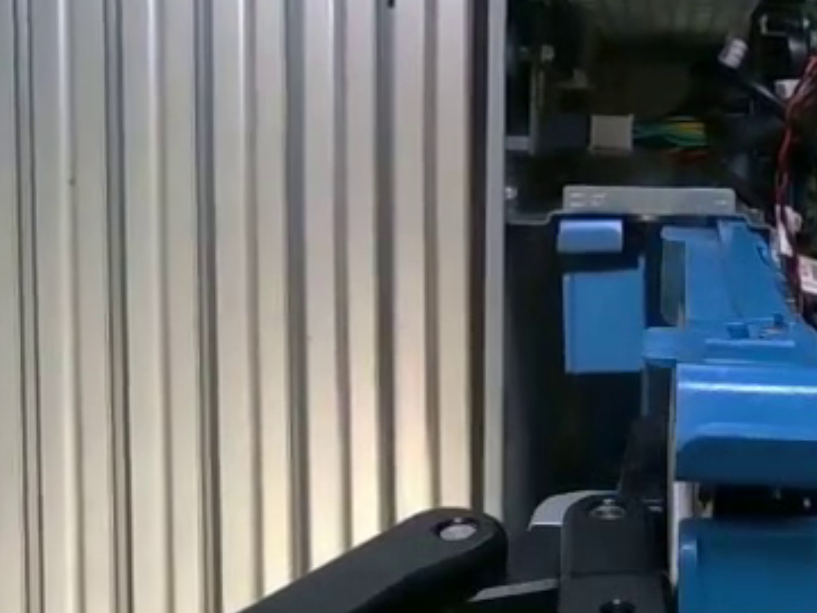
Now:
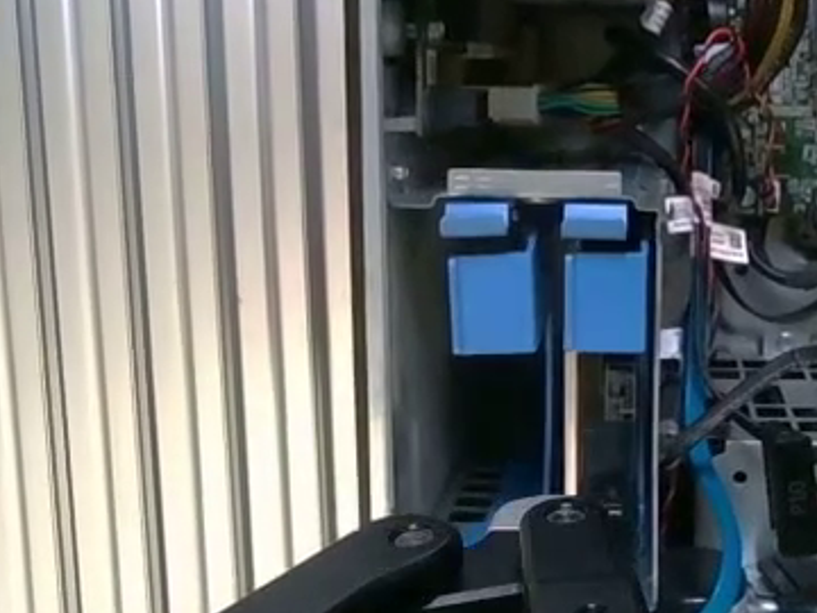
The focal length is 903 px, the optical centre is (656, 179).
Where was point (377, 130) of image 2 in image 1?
[501, 145]
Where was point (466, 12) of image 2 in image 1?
[572, 39]
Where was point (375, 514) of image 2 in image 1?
hidden
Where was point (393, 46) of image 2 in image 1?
[511, 67]
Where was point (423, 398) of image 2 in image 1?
[519, 424]
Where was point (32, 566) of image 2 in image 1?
[89, 612]
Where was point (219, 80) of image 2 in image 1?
[298, 119]
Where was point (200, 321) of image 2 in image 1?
[270, 359]
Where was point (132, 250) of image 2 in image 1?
[205, 287]
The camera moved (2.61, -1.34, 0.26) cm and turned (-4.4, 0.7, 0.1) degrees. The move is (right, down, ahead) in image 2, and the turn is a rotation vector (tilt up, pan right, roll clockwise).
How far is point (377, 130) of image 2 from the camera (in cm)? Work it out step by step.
Match in image 1: (501, 145)
Lens distortion: small
Corrected for the turn = (501, 145) rotated by (4.4, -0.7, -0.1) degrees = (489, 75)
Parallax in x = 489 - 377 = 112 px
Pixels from centre = 489 - 656 = -167 px
Depth = (focal length × move right - pixels from centre × move ahead) / parallax = (903 × 2.61 - (-167) × 0.26) / 112 = (2356.83 - (-43.42)) / 112 = 2400.25 / 112 = 21.4 cm
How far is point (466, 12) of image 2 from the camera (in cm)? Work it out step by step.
Match in image 1: (572, 39)
Lens distortion: small
Corrected for the turn = (572, 39) rotated by (4.4, -0.7, -0.1) degrees = (559, -33)
Parallax in x = 559 - 466 = 93 px
Pixels from centre = 559 - 656 = -97 px
Depth = (focal length × move right - pixels from centre × move ahead) / parallax = (903 × 2.61 - (-97) × 0.26) / 93 = (2356.83 - (-25.22)) / 93 = 2382.05 / 93 = 25.6 cm
